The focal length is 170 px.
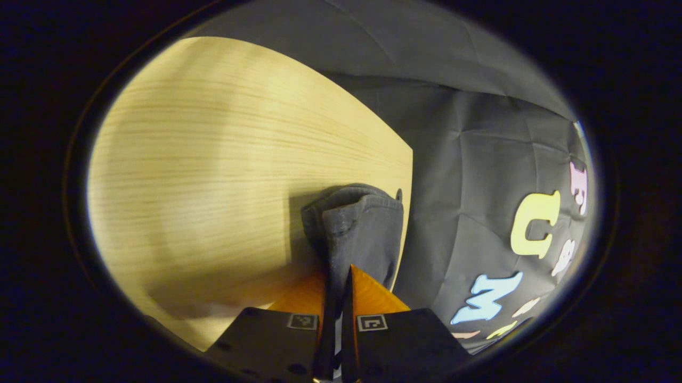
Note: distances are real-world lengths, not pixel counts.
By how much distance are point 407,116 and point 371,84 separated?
1.048ft

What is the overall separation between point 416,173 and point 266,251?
769 mm

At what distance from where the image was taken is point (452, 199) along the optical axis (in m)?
0.641

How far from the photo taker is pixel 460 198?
62.3 centimetres

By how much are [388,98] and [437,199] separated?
72.0 cm

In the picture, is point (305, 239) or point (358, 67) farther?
point (358, 67)

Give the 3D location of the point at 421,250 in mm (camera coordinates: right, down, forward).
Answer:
(364, 287, 670)

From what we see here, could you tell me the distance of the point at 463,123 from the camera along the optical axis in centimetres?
63.5

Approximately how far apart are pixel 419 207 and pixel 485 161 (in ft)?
1.396

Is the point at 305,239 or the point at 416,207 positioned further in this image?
the point at 416,207

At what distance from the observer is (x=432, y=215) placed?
26.48 inches

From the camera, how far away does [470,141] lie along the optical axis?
61.5 cm

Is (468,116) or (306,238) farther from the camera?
(468,116)

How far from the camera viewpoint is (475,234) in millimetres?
560

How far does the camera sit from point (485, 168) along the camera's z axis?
0.568m

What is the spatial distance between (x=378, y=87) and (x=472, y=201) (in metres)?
0.921

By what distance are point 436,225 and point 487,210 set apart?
265mm

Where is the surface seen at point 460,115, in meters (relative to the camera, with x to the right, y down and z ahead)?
(0.631, -0.480, 0.644)

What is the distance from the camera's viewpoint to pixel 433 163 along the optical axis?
70.4 centimetres

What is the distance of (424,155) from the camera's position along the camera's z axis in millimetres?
729

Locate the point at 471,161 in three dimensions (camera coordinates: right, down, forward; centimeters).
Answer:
(60.9, -17.7, 60.8)
